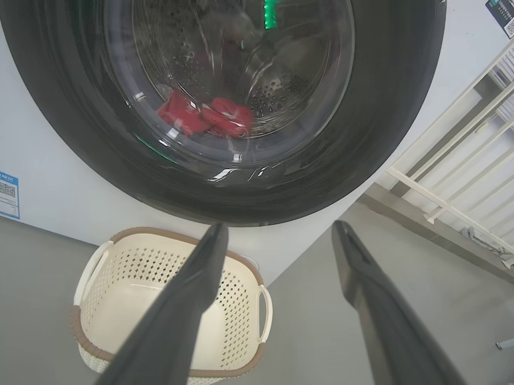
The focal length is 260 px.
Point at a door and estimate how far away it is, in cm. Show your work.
Location: (380, 133)
Opposite edges: (43, 113), (417, 113)
Size in the image = 417 - 43 = 374 px
Physical size ≈ 46.9 cm
Distance = focal length * physical size / size in the image = 260 * 46.9 / 374 = 32.6 cm
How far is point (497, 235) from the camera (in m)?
1.970
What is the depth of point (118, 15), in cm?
30.3
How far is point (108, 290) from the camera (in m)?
0.487
